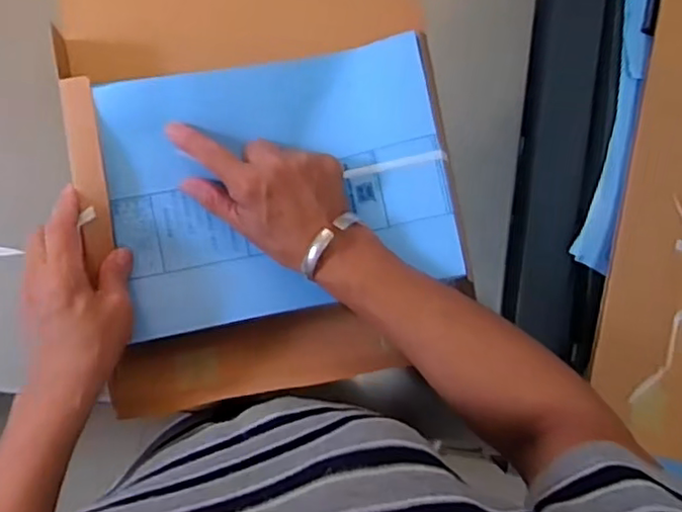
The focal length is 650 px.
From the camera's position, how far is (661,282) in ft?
1.981

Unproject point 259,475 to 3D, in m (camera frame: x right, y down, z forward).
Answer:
(-0.046, 0.124, 0.367)

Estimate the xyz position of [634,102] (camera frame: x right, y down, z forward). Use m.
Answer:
(0.272, -0.142, 0.600)

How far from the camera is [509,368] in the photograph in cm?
45.7

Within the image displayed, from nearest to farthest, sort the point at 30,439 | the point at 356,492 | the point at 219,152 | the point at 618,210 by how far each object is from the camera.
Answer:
the point at 356,492 → the point at 30,439 → the point at 219,152 → the point at 618,210

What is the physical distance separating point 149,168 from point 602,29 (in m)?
0.448

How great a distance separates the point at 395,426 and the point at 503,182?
331mm

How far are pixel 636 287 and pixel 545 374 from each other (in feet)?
0.735

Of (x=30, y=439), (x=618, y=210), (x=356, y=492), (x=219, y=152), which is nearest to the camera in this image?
(x=356, y=492)

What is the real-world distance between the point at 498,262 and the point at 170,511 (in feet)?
1.300

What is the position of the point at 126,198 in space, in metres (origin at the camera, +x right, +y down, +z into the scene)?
(-0.177, -0.047, 0.535)

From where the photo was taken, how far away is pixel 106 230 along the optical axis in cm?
52.2

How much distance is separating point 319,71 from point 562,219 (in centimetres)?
26.3

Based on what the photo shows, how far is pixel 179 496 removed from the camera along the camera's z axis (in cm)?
36.2

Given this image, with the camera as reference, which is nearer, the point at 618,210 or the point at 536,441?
the point at 536,441

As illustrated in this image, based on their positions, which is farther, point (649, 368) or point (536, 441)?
point (649, 368)

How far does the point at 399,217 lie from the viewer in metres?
0.547

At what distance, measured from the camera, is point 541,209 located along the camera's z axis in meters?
0.612

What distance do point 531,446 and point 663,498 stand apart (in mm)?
122

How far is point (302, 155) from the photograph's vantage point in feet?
1.675

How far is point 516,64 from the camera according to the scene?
0.654m

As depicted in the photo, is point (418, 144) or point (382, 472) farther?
point (418, 144)

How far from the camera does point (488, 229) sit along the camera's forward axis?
2.131 feet
